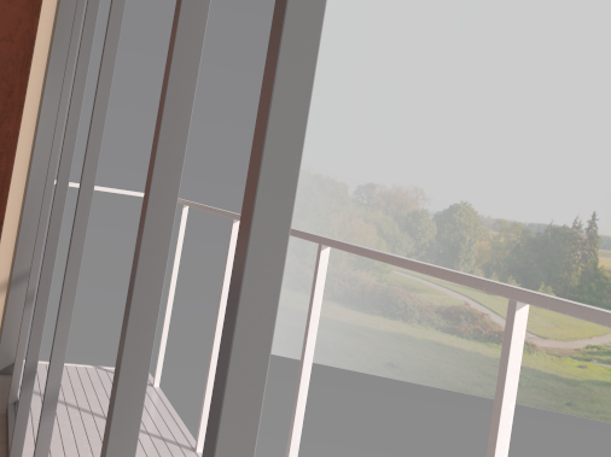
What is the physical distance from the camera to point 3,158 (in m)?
6.62

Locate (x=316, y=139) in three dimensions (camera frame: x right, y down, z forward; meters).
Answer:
(0.26, -1.99, 23.85)

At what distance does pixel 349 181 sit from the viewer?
23504 mm

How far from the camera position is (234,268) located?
1006 mm

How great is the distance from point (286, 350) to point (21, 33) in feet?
58.5

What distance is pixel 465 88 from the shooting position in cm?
2250

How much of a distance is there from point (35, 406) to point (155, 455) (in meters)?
0.86

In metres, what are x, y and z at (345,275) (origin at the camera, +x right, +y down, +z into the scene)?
(0.89, 1.02, 23.46)

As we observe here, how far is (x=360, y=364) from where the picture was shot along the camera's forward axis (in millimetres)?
23256

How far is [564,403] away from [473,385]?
1909mm

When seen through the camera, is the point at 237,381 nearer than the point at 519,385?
Yes

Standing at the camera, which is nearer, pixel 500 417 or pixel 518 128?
pixel 500 417

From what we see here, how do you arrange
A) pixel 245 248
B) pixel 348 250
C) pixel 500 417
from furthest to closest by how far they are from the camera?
pixel 348 250 > pixel 500 417 > pixel 245 248

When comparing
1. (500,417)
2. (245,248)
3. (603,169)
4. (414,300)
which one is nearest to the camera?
(245,248)

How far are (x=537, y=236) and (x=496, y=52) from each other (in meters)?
4.01

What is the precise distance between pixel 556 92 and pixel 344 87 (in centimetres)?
474

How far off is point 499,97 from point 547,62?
1.25 m

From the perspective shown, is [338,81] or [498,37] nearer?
[498,37]

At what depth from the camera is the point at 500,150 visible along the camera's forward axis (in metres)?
22.1

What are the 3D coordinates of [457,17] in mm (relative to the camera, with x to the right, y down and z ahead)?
(3245, -4544, 22633)

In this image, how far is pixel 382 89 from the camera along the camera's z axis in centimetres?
2327

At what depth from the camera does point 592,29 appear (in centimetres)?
2144

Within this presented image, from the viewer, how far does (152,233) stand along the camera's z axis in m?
1.37
